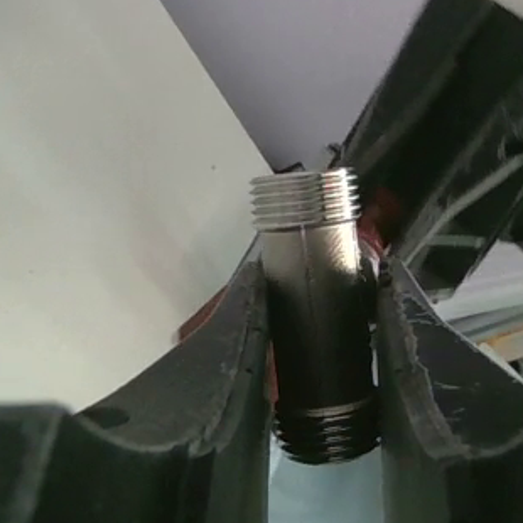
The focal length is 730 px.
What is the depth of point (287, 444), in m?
0.126
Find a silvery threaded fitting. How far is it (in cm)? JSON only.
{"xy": [304, 203], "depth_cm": 13.0}
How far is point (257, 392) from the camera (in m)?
0.107
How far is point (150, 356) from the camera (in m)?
0.564
